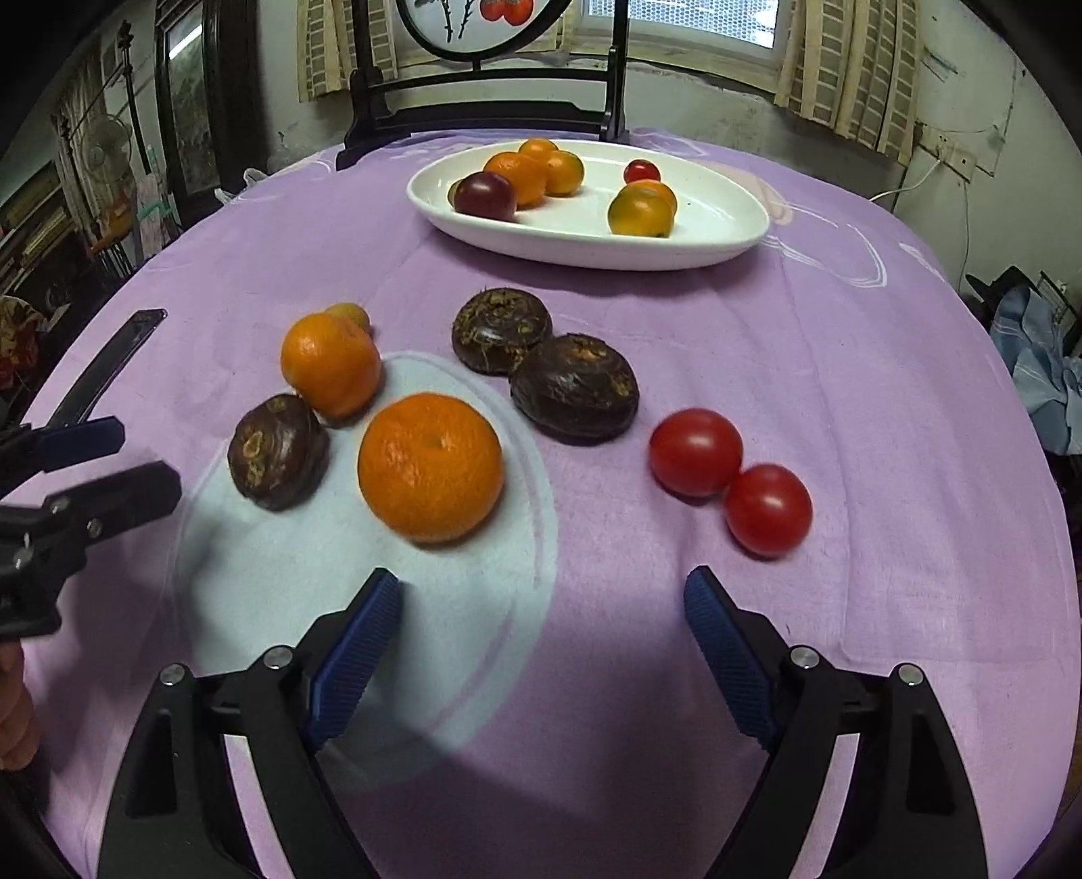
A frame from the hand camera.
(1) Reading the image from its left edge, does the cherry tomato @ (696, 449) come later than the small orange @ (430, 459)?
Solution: yes
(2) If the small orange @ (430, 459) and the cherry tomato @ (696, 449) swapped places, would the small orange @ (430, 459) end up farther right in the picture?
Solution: yes
